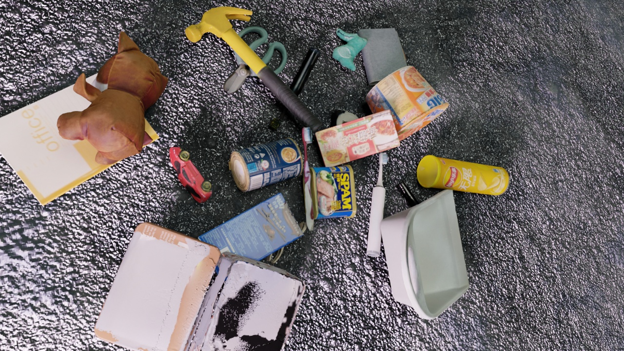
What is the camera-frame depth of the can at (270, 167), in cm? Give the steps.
Edges: (231, 173), (302, 155)
True span across the view ≈ 12.9 cm
Span in pixels = √((302 − 231)² + (173 − 155)²) = 73 px
Focal length ≈ 450 px
Depth = focal length × true span / span in pixels = 450 × 12.9 / 73 = 79.5 cm
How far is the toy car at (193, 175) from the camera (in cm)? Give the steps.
Edges: (170, 148), (207, 199)
True span across the view ≈ 10.7 cm
Span in pixels = √((207 − 170)² + (199 − 148)²) = 63 px
Depth = focal length × true span / span in pixels = 450 × 10.7 / 63 = 76.4 cm
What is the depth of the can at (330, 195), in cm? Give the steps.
Edges: (332, 166), (332, 217)
True span across the view ≈ 9.7 cm
Span in pixels = 217 − 166 = 51 px
Depth = focal length × true span / span in pixels = 450 × 9.7 / 51 = 85.6 cm
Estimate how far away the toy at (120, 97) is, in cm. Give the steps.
Edges: (148, 56), (69, 140)
True span across the view ≈ 17.9 cm
Span in pixels = √((148 − 69)² + (140 − 56)²) = 115 px
Depth = focal length × true span / span in pixels = 450 × 17.9 / 115 = 70.0 cm
